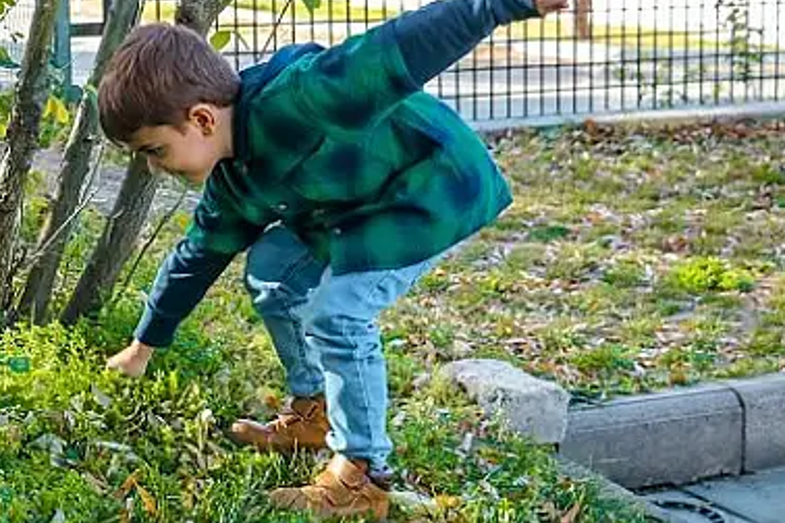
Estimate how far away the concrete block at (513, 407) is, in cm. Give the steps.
Opposite edges: (441, 370), (567, 424)
Physical span ≈ 38.8 cm
Span in the image = √((567 − 441)² + (424 − 370)²) = 137 px
Focal length ≈ 1810 px
Depth = focal length × physical span / span in the image = 1810 × 38.8 / 137 = 512.6 cm
